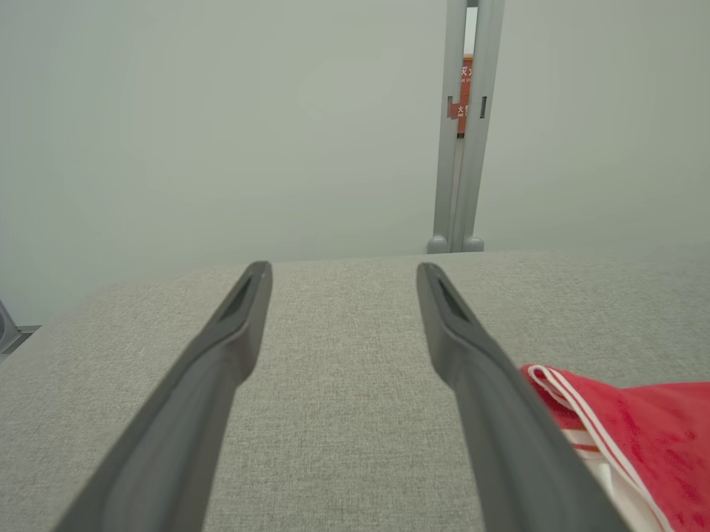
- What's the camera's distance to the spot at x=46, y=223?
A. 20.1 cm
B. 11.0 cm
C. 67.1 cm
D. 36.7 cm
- C
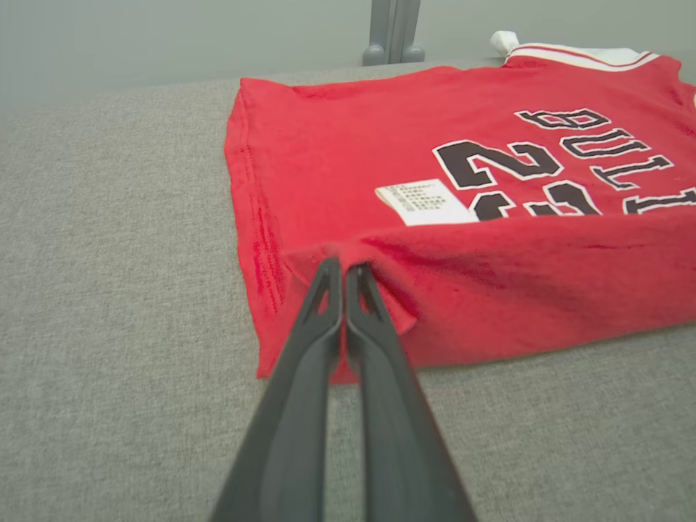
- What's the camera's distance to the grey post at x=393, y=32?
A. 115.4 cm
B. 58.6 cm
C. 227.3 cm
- B
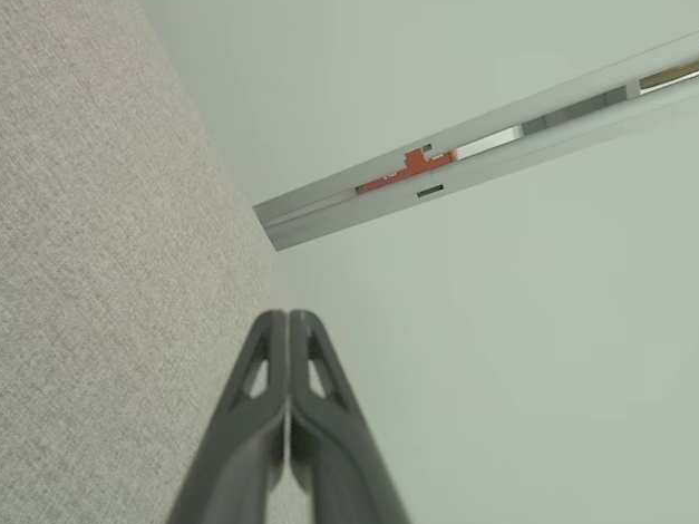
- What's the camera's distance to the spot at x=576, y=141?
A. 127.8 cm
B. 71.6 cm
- B
